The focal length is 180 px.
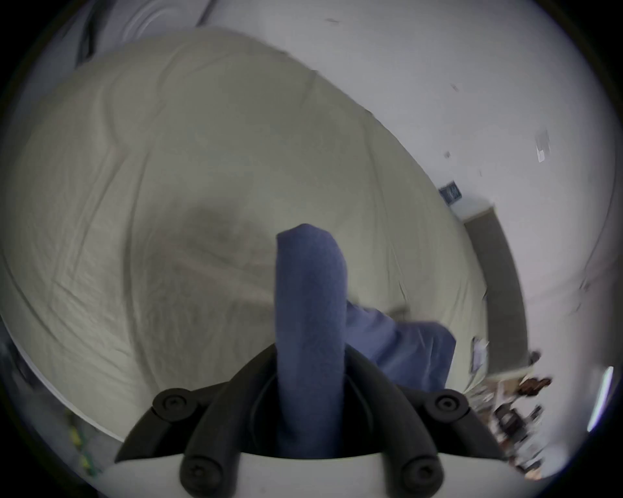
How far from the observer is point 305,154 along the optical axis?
283 millimetres

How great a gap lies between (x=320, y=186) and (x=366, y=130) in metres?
0.455

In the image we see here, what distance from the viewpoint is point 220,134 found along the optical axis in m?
0.201

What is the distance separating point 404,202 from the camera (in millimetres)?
465

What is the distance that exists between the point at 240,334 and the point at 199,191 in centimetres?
15.4

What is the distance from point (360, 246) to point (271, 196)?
0.156 m

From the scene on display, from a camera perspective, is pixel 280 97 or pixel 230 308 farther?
pixel 280 97

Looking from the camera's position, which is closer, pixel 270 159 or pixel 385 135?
pixel 270 159

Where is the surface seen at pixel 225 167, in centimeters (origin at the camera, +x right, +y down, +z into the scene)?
(-10.4, -9.9, 19.4)

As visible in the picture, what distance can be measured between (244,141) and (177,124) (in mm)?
103

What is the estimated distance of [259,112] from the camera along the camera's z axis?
0.839ft

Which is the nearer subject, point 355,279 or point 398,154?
point 355,279

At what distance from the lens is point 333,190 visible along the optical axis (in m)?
0.291

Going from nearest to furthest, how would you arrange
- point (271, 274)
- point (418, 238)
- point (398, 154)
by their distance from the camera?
1. point (271, 274)
2. point (418, 238)
3. point (398, 154)

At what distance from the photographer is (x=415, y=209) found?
0.498 m

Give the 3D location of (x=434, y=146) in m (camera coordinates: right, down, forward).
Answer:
(0.735, -0.620, 0.826)

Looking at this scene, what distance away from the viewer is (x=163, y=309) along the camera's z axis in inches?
4.84

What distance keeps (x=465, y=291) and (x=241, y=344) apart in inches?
34.38

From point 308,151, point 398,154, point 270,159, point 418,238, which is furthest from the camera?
point 398,154

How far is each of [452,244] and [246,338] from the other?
88.0 cm

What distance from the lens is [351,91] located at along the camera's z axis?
2.289ft

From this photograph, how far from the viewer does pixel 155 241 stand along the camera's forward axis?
0.437 ft

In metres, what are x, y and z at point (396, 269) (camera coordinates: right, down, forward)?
(0.159, 0.037, 0.323)
